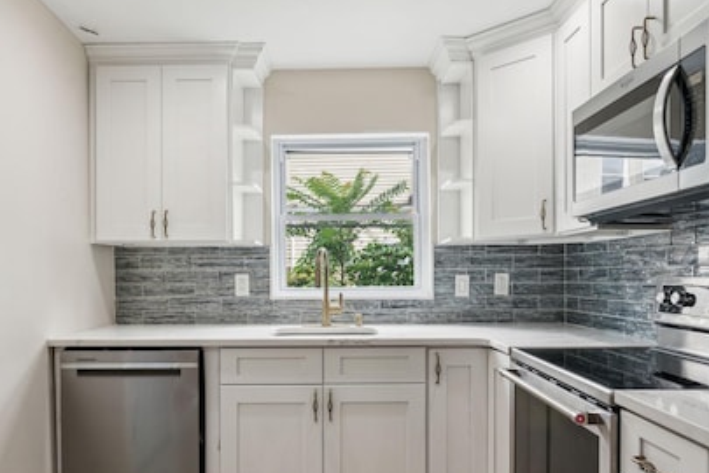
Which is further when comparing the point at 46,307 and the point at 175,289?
the point at 175,289

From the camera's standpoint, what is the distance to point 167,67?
276 centimetres

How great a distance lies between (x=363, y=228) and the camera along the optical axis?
125 inches

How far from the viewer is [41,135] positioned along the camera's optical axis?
2.27m

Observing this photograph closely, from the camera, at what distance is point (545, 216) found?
243cm

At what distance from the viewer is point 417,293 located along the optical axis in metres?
3.08

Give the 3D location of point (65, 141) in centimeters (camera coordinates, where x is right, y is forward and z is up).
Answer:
(-135, 249, 44)

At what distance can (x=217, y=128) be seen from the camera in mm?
2740

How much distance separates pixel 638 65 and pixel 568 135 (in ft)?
1.90

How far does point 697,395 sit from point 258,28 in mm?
2288

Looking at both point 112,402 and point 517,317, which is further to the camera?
point 517,317

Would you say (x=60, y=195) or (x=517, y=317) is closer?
(x=60, y=195)

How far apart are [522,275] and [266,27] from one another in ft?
6.11

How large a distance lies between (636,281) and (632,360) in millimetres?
654

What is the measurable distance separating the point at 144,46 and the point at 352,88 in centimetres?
111

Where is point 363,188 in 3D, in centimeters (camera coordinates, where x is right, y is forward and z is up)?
(5, 318, 27)

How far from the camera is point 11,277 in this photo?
198 cm

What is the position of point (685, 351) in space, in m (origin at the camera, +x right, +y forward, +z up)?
(1.14, 1.86, -0.40)

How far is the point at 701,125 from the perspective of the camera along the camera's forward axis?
4.55 ft

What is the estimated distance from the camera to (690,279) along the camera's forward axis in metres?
1.92

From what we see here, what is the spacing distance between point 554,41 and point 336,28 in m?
0.99
